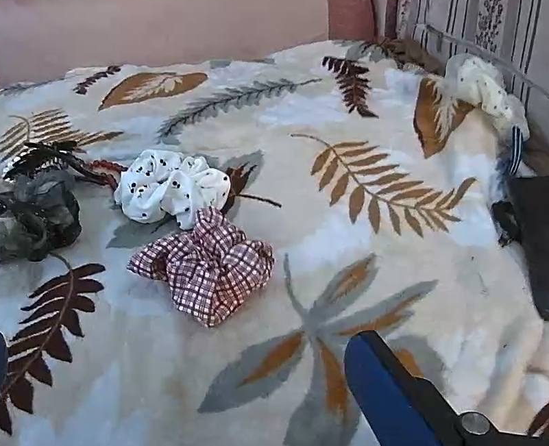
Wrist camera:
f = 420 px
[INFO] greater camera distance (the surface at (366, 282), the surface at (10, 132)): The surface at (10, 132)
[INFO] the surface at (320, 333) z distance from camera: 24.7 centimetres
[INFO] deeper object, the checked scrunchie at (203, 263) vs the surface at (435, 165): The surface at (435, 165)
[INFO] farther item, the surface at (319, 152) vs the surface at (478, 240): The surface at (319, 152)
[INFO] camera-to-surface at (369, 57) distance: 63.8 centimetres
[INFO] estimated 3D distance, the checked scrunchie at (203, 263) to the surface at (10, 132): 37.3 centimetres
